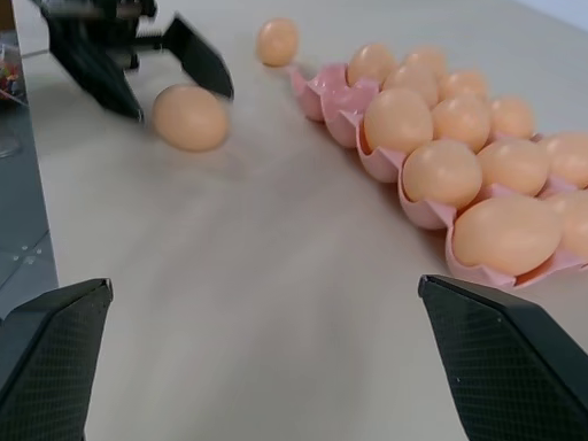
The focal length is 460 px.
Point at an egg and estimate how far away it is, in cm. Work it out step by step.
Pixel: (509, 233)
Opposite edges: (498, 271), (516, 195)
Size in the image = sqrt((516 - 498)^2 + (271 - 195)^2) = 78 px
True size: about 3.8 cm
Depth = focal length * true size / size in the image = 460 * 3.8 / 78 = 22.4 cm
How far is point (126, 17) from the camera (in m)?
0.309
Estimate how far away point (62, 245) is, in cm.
23.4
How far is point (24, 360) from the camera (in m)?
0.063
